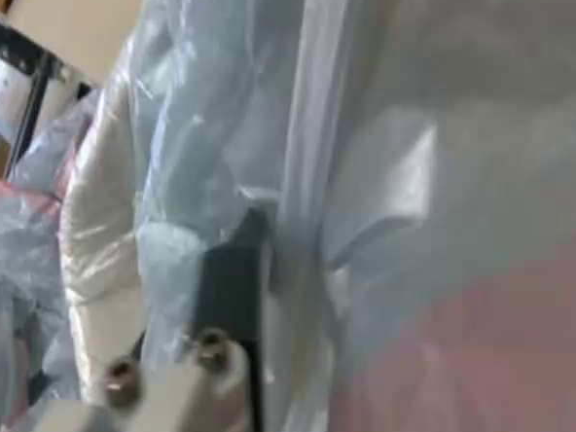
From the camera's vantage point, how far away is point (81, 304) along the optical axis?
0.22 metres

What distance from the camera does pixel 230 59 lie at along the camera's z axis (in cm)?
10.9

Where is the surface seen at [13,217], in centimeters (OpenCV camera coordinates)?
(-46.4, 0.2, 77.3)

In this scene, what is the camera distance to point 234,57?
0.359 feet

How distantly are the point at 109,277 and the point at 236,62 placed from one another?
140mm

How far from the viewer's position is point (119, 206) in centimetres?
21.3

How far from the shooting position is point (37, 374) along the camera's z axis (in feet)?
2.49

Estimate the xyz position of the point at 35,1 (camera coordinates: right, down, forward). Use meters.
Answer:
(-0.218, -0.139, 0.391)

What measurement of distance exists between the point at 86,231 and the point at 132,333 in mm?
42

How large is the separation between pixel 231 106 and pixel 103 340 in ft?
0.48

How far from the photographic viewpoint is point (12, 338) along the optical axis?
29.88 inches

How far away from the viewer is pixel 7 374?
742 mm

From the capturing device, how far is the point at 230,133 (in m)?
0.11

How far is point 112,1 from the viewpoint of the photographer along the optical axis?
0.40m

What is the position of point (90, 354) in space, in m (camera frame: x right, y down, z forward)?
(-0.093, 0.049, 0.220)
